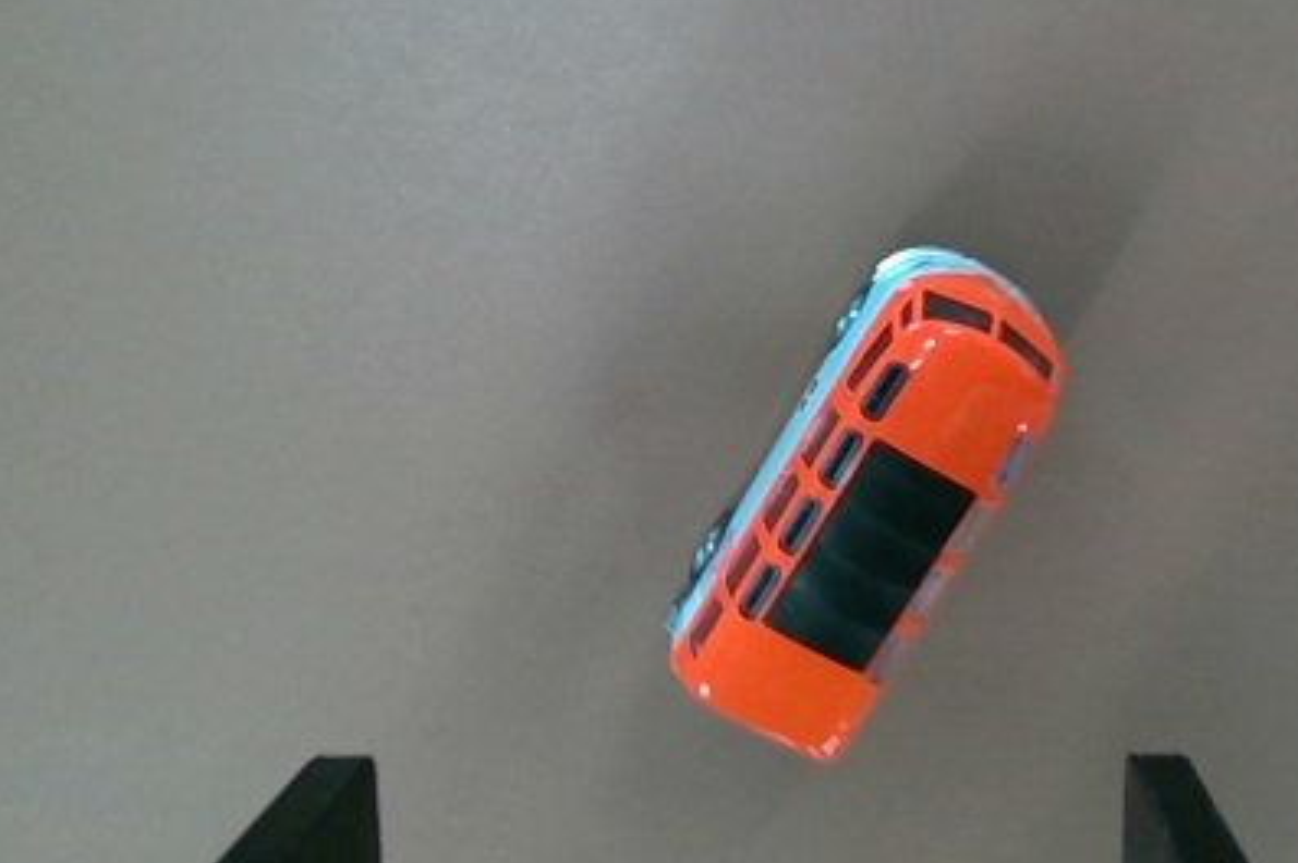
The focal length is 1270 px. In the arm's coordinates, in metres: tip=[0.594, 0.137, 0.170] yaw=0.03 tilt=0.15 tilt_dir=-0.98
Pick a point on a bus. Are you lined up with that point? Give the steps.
Bus: at (868, 511)
Where the gripper would land: (741, 398)
Error right in the picture ~ 0.027 m
Error up in the picture ~ -0.011 m
Picture right, in the arm's axes = (cos(yaw), sin(yaw)) = (cos(0.03), sin(0.03)) = (1.000, 0.030)
Picture up, in the arm's axes = (-sin(yaw), cos(yaw)) = (-0.030, 1.000)
Move = error right * picture right + error up * picture up = 0.027 * (1.000, 0.030) + (-0.011) * (-0.030, 1.000) = (0.027, -0.010) m
New position = tip + move = (0.594, 0.137) + (0.027, -0.010) = (0.621, 0.127) m
Length of the move = sqrt(0.027**2 + (-0.010)**2) = 0.029 m
Lined up (within 0.02 m)? 0.029 >= 0.02, so no
